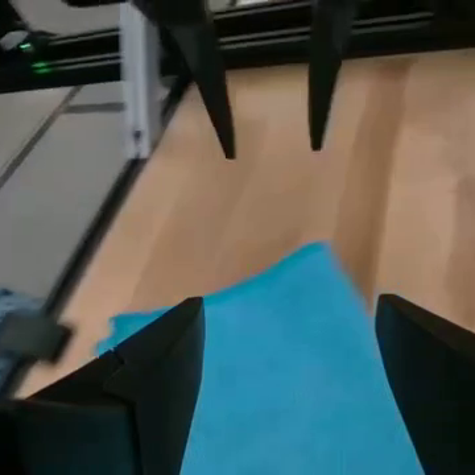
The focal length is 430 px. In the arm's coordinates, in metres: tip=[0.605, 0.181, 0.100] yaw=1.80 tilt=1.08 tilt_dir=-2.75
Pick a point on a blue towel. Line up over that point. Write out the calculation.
Blue towel: at (297, 413)
Going straight down, the gripper lands at: (343, 424)
Gap right in the image ≈ -0.019 m
Gap up in the image ≈ 0.006 m
Image right, in the arm's axes = (cos(yaw), sin(yaw)) = (cos(1.80), sin(1.80)) = (-0.227, 0.974)
Image up, in the arm's axes = (-sin(yaw), cos(yaw)) = (-0.974, -0.227)
Move = gap right × image right + gap up × image up = -0.019 × (-0.227, 0.974) + 0.006 × (-0.974, -0.227) = (-0.002, -0.020) m
Target = tip + move = (0.605, 0.181) + (-0.002, -0.020) = (0.603, 0.161) m
Length of the move = √((-0.002)² + (-0.020)²) = 0.02010 m
Lined up before moving (within 0.02 m)? 0.02010 ≥ 0.02, so no
